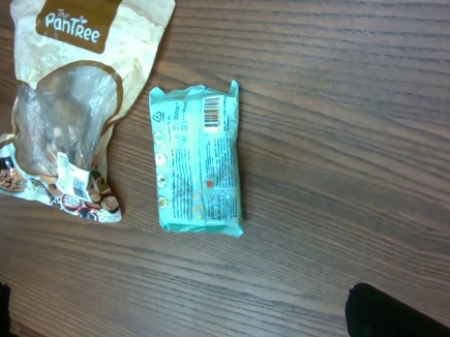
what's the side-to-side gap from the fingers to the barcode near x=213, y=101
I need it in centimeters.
I'd say 2.1 centimeters right.
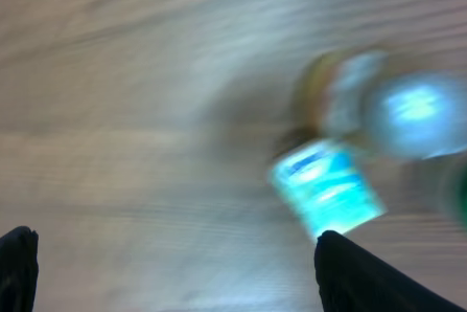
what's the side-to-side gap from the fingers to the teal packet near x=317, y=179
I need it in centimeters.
I'd say 10.2 centimeters right.
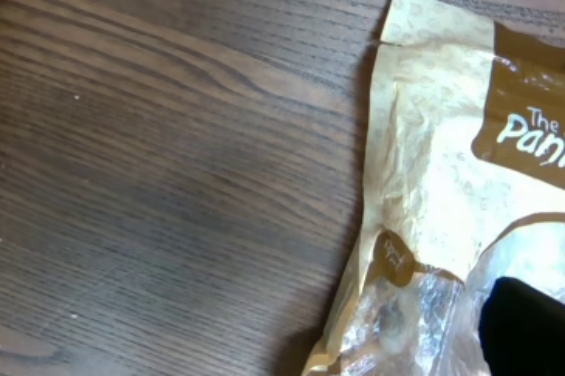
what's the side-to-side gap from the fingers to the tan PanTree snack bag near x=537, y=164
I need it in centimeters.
I'd say 12.7 centimeters right.
